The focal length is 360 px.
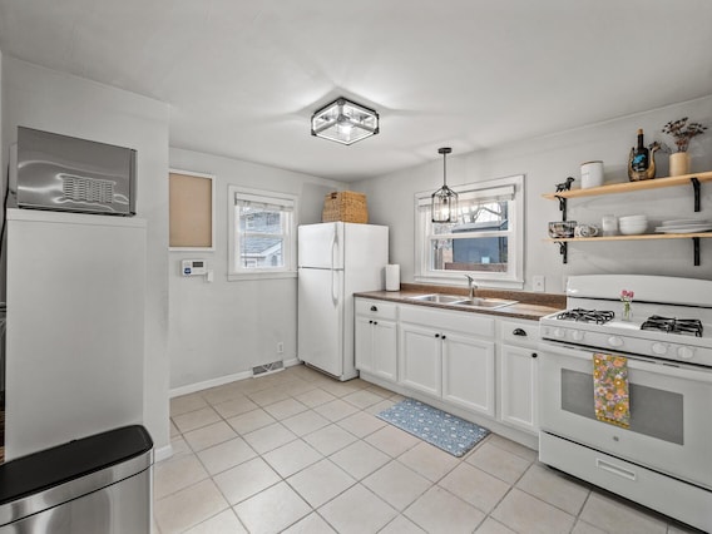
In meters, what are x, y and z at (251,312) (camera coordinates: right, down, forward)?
(-1.14, 0.50, 3.88)

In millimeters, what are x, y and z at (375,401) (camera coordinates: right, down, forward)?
(177, 1240, 3287)

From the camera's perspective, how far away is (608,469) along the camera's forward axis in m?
2.00

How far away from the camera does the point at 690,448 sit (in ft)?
5.82

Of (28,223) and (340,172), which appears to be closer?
(28,223)

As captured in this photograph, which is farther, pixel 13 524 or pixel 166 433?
pixel 166 433

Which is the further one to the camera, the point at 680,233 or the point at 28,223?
the point at 680,233

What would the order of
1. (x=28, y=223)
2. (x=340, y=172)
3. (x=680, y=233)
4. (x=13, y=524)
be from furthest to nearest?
(x=340, y=172) → (x=680, y=233) → (x=28, y=223) → (x=13, y=524)

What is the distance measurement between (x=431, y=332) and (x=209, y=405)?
6.82 feet

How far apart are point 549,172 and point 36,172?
3.32 metres

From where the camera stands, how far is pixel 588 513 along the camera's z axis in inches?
74.3

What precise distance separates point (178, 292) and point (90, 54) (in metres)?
2.09

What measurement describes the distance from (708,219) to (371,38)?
2.35 meters

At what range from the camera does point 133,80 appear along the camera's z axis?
204cm

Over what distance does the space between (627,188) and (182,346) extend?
12.7 feet

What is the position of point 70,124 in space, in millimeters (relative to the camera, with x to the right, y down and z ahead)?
(-1601, -798, 1990)

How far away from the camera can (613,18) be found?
155 cm

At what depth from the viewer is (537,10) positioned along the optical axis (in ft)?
4.89

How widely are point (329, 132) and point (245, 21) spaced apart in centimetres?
104

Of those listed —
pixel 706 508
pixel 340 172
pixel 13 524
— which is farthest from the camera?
pixel 340 172

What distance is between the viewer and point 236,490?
2063mm

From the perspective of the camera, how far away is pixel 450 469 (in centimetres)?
228

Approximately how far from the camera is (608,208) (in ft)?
8.78
